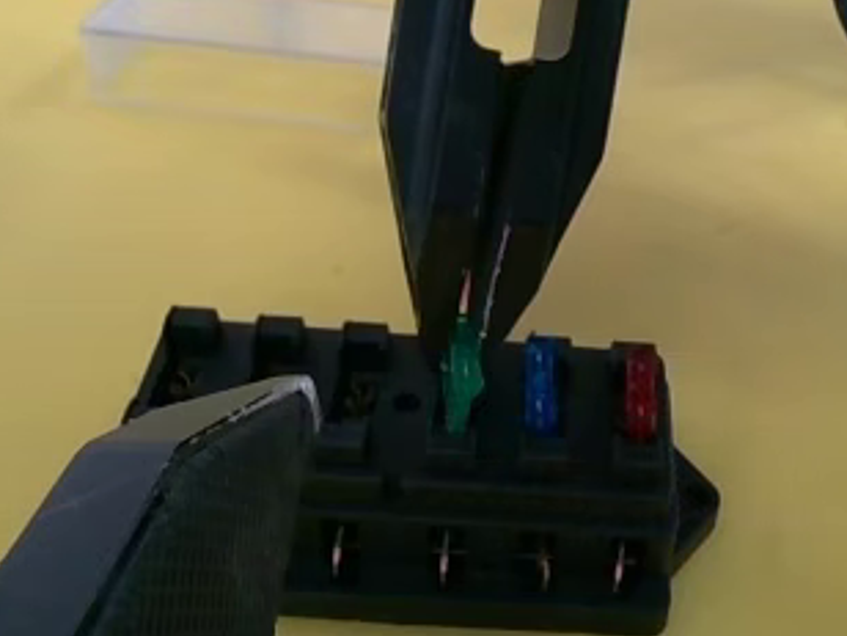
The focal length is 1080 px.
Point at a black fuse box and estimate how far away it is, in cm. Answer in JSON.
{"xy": [510, 527], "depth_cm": 17.7}
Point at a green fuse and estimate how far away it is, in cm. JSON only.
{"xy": [460, 367], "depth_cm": 18.0}
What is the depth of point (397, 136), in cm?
16.7
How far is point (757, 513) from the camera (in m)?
0.207
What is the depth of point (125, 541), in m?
0.065
